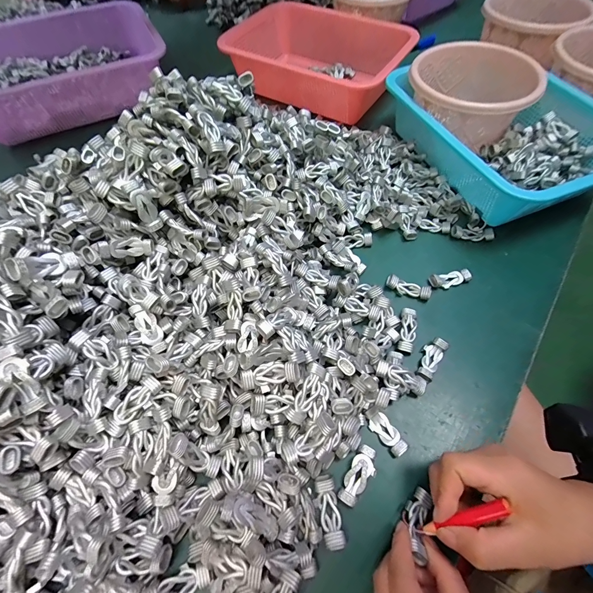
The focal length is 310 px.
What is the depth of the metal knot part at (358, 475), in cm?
24.0
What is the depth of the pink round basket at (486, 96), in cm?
39.9
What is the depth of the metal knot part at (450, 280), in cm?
32.6
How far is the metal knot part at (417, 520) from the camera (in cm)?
21.7
